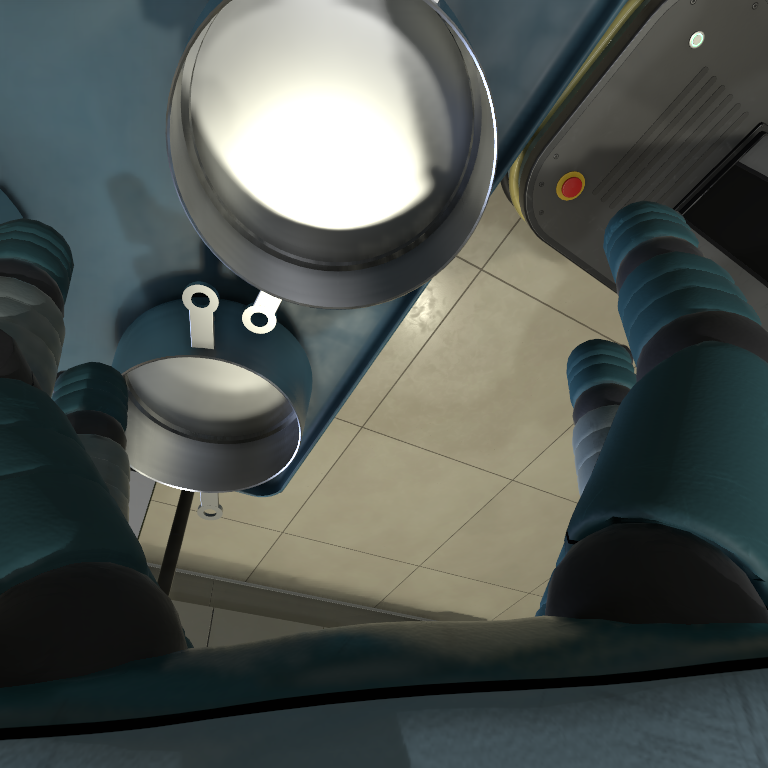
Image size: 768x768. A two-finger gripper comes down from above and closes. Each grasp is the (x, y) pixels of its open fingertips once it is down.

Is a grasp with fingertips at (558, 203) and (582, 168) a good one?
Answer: Yes

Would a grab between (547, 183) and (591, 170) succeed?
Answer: No

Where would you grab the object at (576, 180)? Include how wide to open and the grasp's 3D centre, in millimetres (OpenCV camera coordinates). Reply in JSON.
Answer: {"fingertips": [[557, 199], [584, 172]], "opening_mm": 56, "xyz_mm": [308, -326, 856]}

